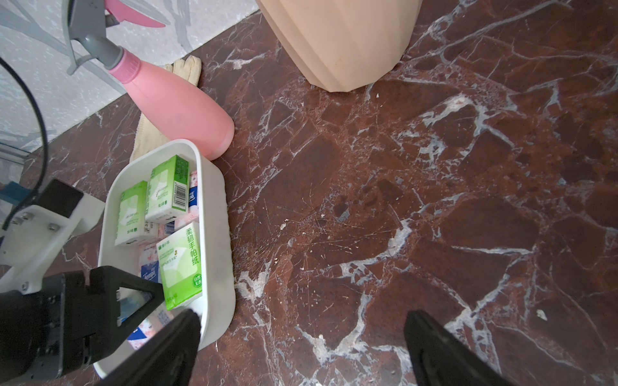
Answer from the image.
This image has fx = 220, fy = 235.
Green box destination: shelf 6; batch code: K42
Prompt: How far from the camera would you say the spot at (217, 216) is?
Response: Roughly 270 mm

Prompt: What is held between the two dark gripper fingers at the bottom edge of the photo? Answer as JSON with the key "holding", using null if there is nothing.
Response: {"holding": null}

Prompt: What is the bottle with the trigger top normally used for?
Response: spraying liquid

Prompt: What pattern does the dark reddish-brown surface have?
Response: marble-like pale veins

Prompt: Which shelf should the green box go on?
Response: The green box should go on shelf 6.

